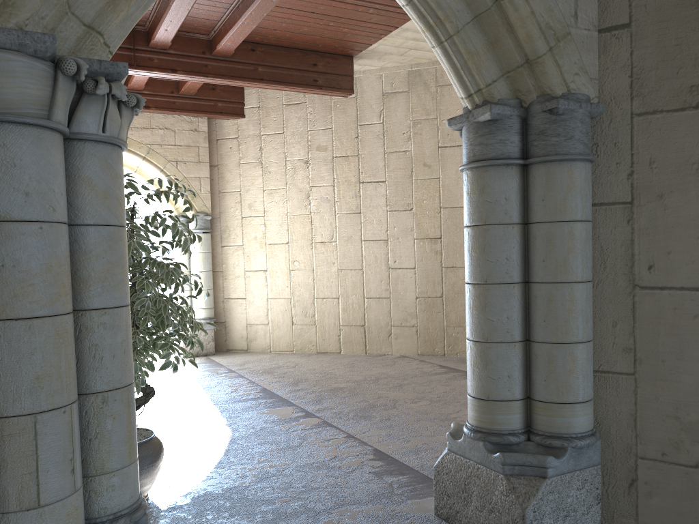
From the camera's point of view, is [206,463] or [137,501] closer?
[137,501]

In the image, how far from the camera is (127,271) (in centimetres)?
178

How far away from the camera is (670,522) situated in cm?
237

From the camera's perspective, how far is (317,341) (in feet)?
24.3

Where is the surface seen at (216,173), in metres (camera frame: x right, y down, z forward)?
(-1.70, -1.48, 7.68)

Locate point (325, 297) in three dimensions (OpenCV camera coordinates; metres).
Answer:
(-0.29, 0.09, 7.35)

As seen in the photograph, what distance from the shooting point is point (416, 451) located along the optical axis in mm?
3629

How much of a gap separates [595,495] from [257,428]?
2443 millimetres

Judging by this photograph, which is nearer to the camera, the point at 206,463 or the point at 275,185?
the point at 206,463

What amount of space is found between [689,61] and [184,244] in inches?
88.4

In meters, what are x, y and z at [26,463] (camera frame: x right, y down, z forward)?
(-0.78, 0.42, 1.45)

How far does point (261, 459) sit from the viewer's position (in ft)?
11.7

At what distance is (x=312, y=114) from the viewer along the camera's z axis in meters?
7.26

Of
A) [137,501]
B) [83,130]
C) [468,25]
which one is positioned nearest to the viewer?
[83,130]

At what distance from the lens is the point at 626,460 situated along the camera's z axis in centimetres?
244

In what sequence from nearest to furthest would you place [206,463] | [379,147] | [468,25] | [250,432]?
1. [468,25]
2. [206,463]
3. [250,432]
4. [379,147]

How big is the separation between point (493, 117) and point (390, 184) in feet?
15.6

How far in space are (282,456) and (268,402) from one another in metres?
1.38

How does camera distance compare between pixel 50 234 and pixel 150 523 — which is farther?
pixel 150 523

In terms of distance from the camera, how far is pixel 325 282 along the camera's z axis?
7.34 m

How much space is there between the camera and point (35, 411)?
146 centimetres

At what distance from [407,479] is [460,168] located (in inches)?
65.6

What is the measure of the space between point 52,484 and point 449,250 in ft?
18.9
